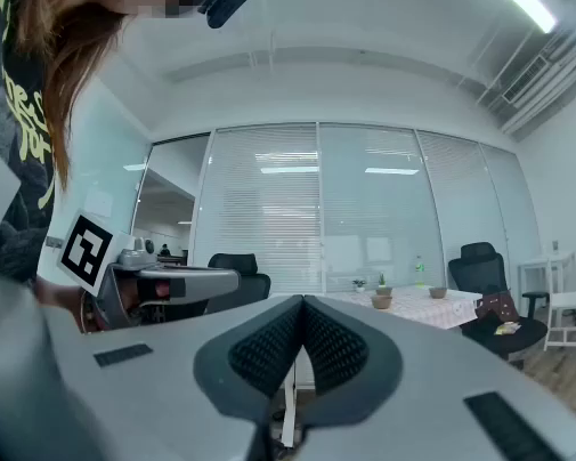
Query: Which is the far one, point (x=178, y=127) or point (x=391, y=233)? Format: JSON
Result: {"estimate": "point (x=178, y=127)"}
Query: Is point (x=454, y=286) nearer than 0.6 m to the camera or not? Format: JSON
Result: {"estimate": false}
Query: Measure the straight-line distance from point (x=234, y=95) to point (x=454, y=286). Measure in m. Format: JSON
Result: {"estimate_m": 3.09}
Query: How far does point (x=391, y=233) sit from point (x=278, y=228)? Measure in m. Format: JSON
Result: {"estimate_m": 0.94}
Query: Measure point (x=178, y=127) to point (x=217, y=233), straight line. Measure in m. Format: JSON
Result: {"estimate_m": 1.45}
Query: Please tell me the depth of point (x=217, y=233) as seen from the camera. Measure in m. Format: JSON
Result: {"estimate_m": 1.43}
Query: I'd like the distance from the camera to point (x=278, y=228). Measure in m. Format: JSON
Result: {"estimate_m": 1.38}
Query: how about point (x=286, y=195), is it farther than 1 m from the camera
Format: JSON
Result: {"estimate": true}
